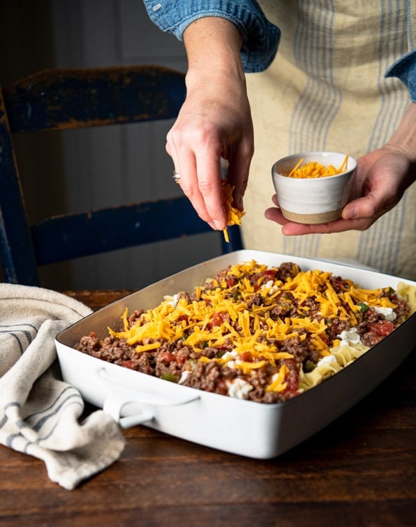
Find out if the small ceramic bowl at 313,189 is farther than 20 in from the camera Yes.
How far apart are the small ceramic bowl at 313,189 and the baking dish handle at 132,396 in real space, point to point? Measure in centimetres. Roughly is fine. Best guess: 31 cm.
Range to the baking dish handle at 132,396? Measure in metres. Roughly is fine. 0.89 m, roughly.
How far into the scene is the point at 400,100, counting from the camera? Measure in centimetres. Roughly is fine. The camera is 140 cm from the point at 400,100.
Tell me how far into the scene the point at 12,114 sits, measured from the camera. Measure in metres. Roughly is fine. Depth: 1.27 m.
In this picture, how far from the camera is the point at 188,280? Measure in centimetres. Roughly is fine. It's about 117 cm away.
